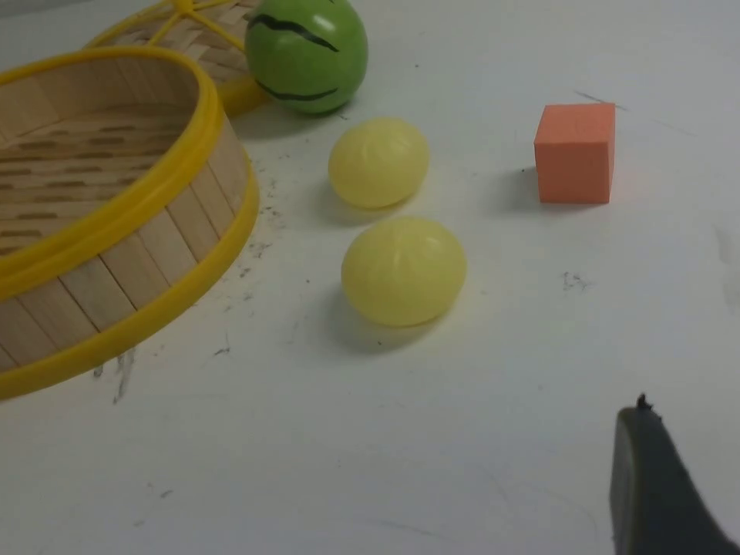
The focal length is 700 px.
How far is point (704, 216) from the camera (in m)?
0.32
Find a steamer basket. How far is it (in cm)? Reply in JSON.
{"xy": [89, 151], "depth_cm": 41.5}
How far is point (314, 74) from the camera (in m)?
0.41
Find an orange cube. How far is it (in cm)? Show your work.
Location: (576, 132)
Edge pixels: (574, 105), (574, 203)
Size in the image = 203 - 105 = 98 px
Actual size: about 4.6 cm
Distance from the camera = focal length * actual size / size in the image = 700 * 4.6 / 98 = 32.9 cm
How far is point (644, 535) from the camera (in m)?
0.08
